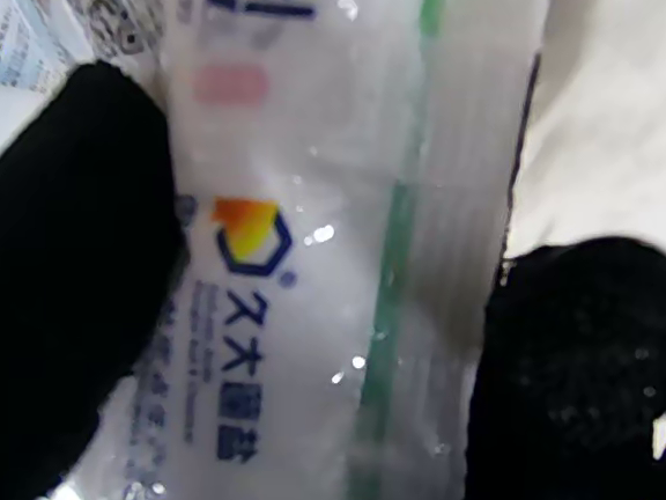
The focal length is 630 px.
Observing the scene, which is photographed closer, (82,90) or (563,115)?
(82,90)

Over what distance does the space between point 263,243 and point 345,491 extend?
0.092 feet

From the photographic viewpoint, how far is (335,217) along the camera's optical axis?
0.066 metres

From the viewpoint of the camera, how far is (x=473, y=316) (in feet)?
0.234

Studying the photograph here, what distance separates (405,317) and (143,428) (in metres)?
0.031

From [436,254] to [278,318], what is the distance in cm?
1.9

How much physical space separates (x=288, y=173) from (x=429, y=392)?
2.8cm

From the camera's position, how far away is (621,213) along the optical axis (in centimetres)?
49.0

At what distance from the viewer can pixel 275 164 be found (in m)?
0.066

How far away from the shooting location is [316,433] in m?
0.066

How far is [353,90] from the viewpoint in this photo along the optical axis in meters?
0.066

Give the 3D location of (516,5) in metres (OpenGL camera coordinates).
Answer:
(0.020, 0.026, -0.071)

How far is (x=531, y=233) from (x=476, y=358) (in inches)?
19.99

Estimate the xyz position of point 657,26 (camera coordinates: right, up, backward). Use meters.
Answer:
(0.235, 0.161, -0.465)

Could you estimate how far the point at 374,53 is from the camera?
66mm

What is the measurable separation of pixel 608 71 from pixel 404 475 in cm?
50.0

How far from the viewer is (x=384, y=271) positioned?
6.7 centimetres

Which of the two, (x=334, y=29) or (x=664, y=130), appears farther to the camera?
(x=664, y=130)

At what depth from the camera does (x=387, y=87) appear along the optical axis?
0.067 m

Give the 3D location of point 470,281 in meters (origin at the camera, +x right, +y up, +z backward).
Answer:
(0.016, -0.004, -0.071)

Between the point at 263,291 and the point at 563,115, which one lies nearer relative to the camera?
the point at 263,291
